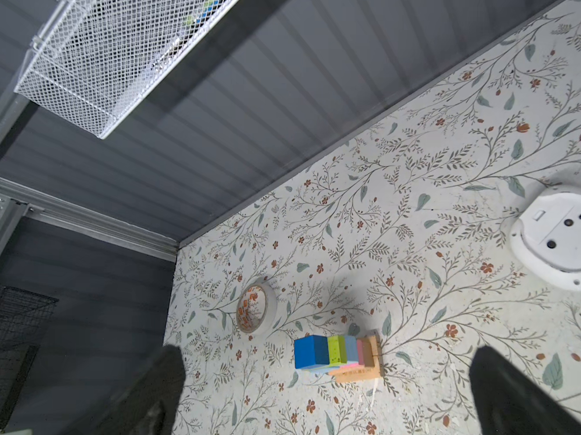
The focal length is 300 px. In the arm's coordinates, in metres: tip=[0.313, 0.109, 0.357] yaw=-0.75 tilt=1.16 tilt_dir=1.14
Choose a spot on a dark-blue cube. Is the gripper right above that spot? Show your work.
Dark-blue cube: pixel (311, 346)
Going straight down, the gripper lands at: (506, 389)
Offset right in the picture ≈ -0.170 m
Offset up in the picture ≈ 0.041 m
Picture right, in the arm's axes = (cos(yaw), sin(yaw)) = (cos(-0.75), sin(-0.75)) = (0.732, -0.682)
Picture up, in the arm's axes = (-sin(yaw), cos(yaw)) = (0.682, 0.732)
Move = offset right × picture right + offset up × picture up = -0.170 × (0.732, -0.682) + 0.041 × (0.682, 0.732) = (-0.096, 0.146) m
New position = tip + move = (0.313, 0.109) + (-0.096, 0.146) = (0.217, 0.255) m
Length of the move = √((-0.096)² + 0.146²) = 0.175 m
Lined up (within 0.02 m)? 0.175 ≥ 0.02, so no
